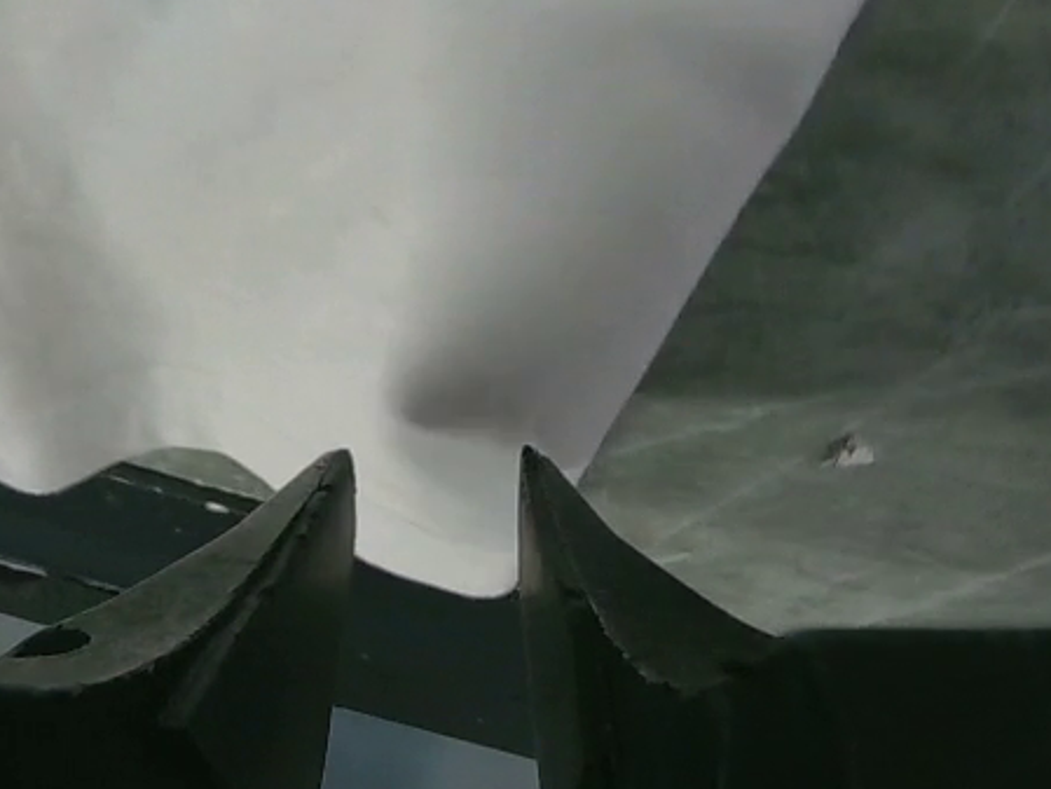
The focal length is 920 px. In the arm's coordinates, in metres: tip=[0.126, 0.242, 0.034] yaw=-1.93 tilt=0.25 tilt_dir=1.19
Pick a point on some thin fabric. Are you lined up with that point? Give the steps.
Thin fabric: at (268, 132)
Spot straight below the gripper: (456, 404)
Error right in the picture ≈ -0.029 m
Error up in the picture ≈ 0.047 m
Picture right, in the arm's axes = (cos(yaw), sin(yaw)) = (cos(-1.93), sin(-1.93)) = (-0.352, -0.936)
Picture up, in the arm's axes = (-sin(yaw), cos(yaw)) = (0.936, -0.352)
Move = error right × picture right + error up × picture up = -0.029 × (-0.352, -0.936) + 0.047 × (0.936, -0.352) = (0.054, 0.011) m
Goal = tip + move = (0.126, 0.242) + (0.054, 0.011) = (0.180, 0.253) m
Distance to move = √(0.054² + 0.011²) = 0.055 m
Lined up (within 0.02 m)? 0.055 ≥ 0.02, so no
